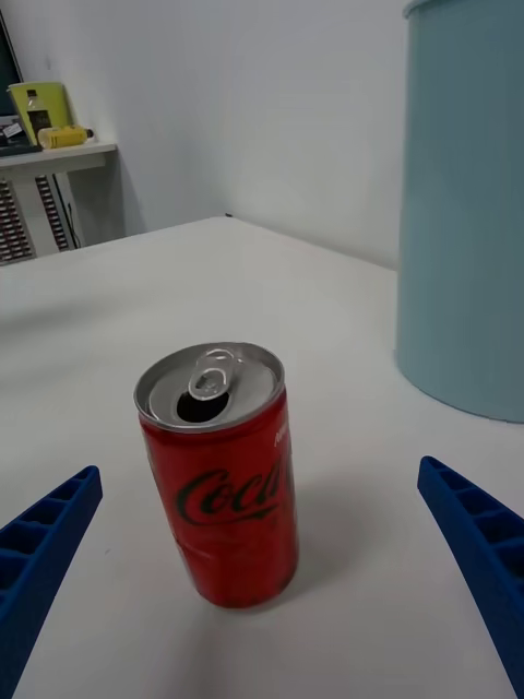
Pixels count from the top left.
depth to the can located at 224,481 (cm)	14.0
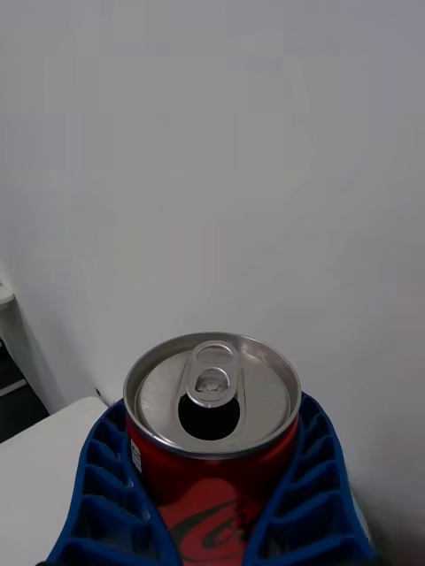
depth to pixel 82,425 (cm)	71.4
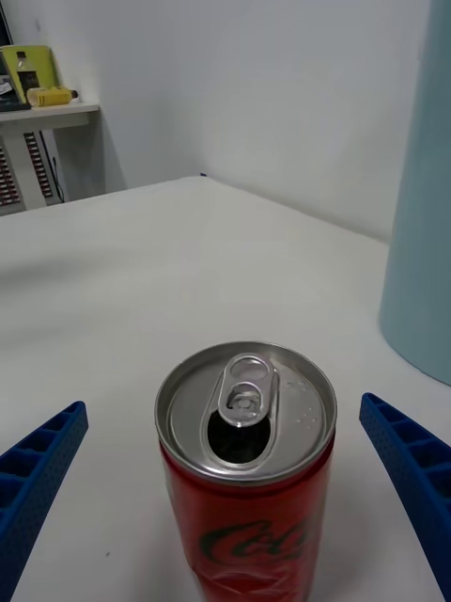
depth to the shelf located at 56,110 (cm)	124.6
